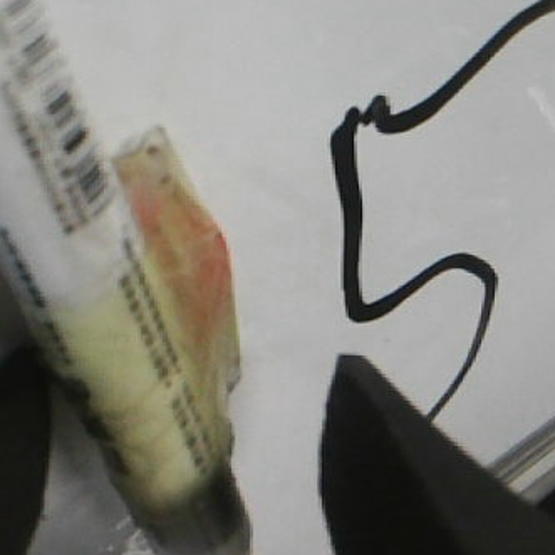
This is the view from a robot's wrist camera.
The horizontal and vertical correction to target the glossy white whiteboard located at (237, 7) is 0 inches to the right and 2 inches up.
